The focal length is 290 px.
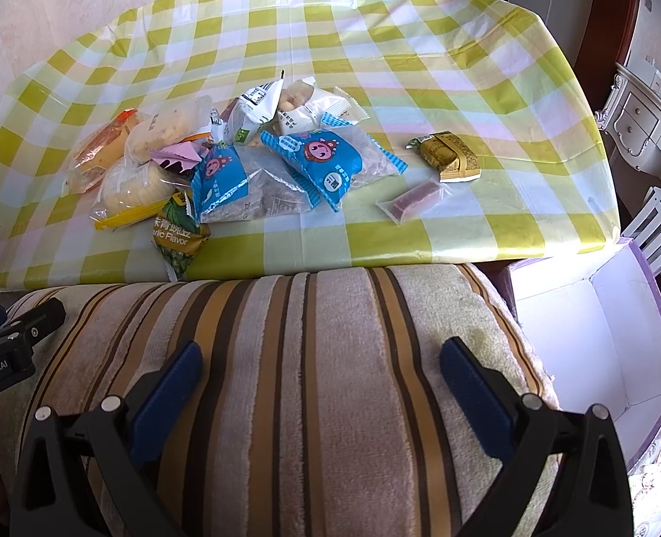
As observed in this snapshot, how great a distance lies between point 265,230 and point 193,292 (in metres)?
0.07

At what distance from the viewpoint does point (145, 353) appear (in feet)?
0.34

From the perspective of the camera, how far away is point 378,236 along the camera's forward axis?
194mm

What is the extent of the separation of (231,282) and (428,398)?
0.383 feet

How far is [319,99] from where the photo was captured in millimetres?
200

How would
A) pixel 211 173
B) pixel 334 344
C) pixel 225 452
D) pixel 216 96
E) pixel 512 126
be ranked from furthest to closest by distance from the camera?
pixel 216 96
pixel 512 126
pixel 211 173
pixel 334 344
pixel 225 452

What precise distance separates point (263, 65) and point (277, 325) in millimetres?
427

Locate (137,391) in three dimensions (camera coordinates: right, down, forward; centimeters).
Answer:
(-5.7, 3.7, 6.6)

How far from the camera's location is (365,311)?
0.13 m

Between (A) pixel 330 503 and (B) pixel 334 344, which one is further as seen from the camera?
(B) pixel 334 344

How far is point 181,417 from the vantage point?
0.08 metres

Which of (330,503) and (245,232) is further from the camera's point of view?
(245,232)

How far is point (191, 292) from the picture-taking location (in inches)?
5.54

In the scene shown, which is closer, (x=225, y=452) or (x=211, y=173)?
(x=225, y=452)

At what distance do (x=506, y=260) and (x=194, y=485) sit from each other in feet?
0.79

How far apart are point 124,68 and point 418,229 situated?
0.63m

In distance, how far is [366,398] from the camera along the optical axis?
0.09 m

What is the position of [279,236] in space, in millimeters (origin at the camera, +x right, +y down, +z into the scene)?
(-35, -22, 194)

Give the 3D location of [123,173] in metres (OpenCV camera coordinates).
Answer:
(-0.165, -0.075, 0.176)

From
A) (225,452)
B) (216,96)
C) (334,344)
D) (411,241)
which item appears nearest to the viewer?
(225,452)

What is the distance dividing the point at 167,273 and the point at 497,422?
8.00 inches

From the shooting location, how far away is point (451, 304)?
0.442 feet

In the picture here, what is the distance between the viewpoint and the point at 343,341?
113mm
